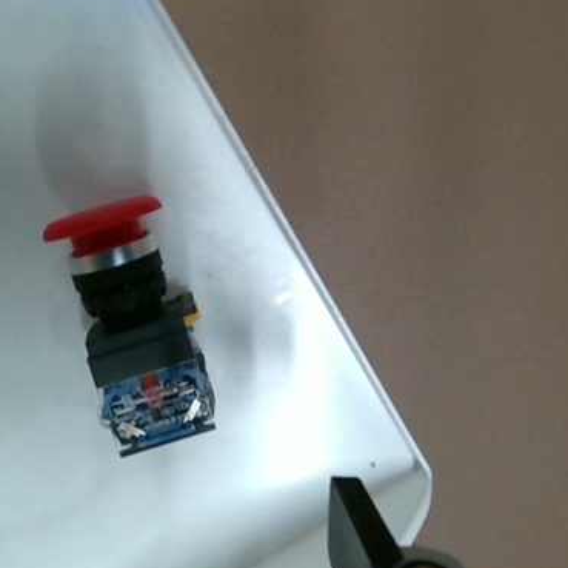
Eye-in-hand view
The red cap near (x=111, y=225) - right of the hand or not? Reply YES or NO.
NO
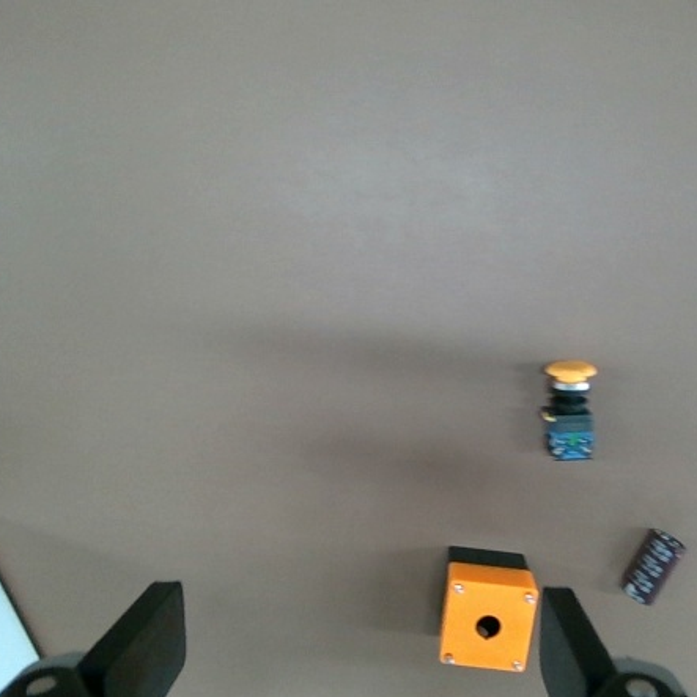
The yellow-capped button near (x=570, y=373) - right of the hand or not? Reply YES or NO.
YES
